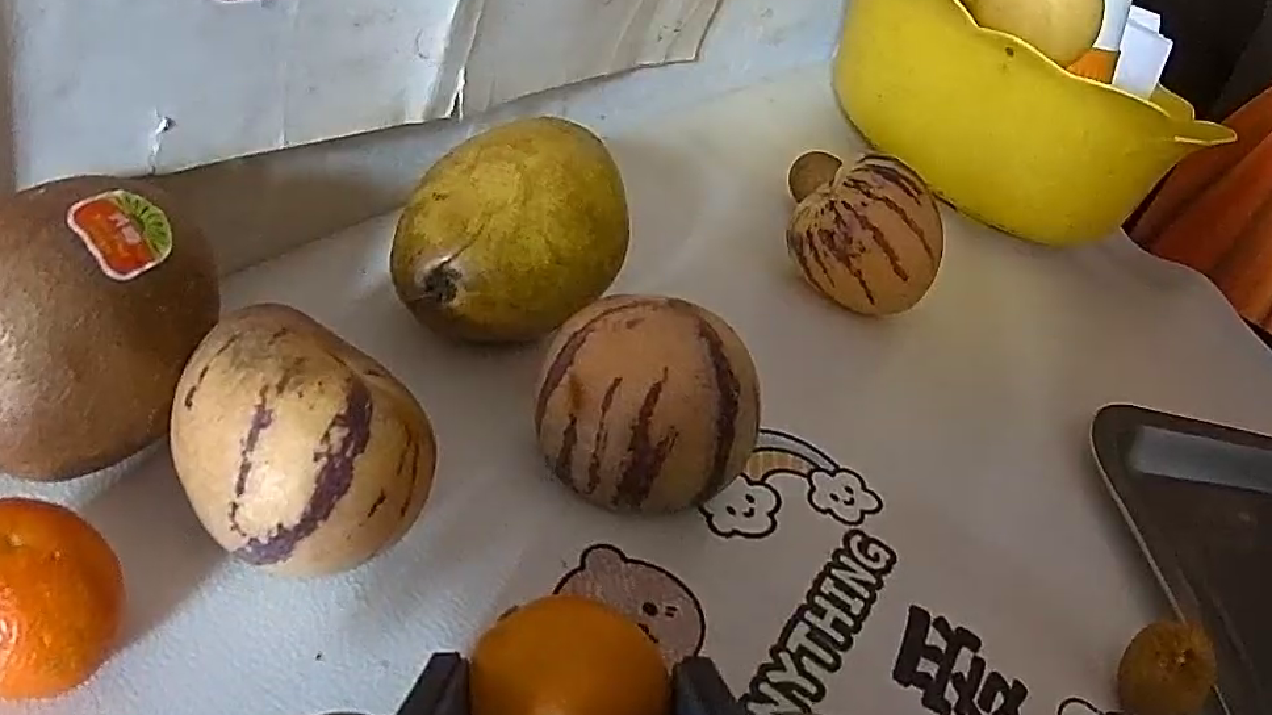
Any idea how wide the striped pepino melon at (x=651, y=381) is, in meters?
0.048m

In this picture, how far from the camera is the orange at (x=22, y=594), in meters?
0.131m

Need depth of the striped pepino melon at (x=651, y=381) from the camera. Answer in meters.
0.198m

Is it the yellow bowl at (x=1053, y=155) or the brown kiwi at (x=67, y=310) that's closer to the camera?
the brown kiwi

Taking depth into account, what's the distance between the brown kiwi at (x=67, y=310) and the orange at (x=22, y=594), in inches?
2.0in

